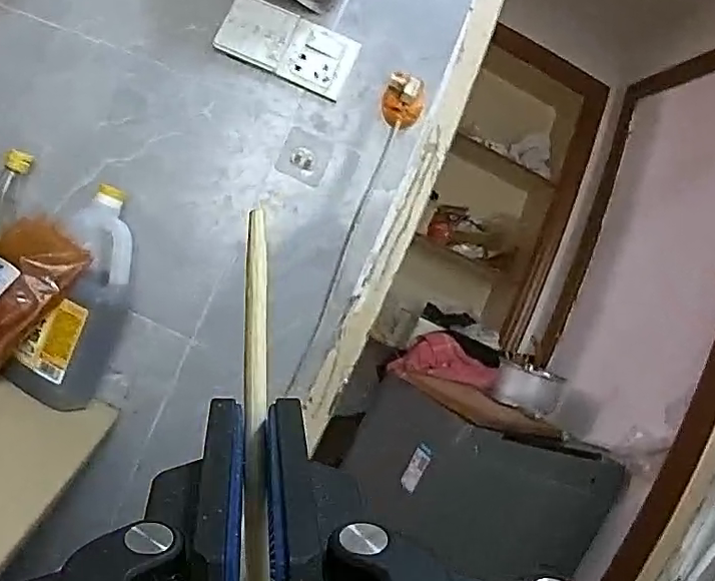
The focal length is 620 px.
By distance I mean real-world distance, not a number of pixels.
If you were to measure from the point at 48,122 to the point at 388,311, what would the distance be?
1.52 m

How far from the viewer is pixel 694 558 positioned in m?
0.88

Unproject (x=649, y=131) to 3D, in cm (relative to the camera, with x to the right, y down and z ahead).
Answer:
(98.1, -49.7, 182.2)

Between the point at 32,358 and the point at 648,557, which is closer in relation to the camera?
the point at 32,358

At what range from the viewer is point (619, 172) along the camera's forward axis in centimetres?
195.5

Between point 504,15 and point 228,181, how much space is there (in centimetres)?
171.8

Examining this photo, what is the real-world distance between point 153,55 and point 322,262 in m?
0.33

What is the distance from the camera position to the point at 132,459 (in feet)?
2.36

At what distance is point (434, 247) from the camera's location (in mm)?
2134

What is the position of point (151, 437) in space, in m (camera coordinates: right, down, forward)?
(-0.251, 0.186, 0.722)

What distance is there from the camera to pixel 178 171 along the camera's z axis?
2.313 feet

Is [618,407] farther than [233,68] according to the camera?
Yes

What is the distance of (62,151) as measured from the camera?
0.68 m

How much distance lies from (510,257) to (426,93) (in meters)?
1.51

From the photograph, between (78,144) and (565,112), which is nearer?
(78,144)

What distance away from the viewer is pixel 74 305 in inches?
23.60

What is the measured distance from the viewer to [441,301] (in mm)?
2173

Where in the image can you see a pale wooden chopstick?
[256, 306]
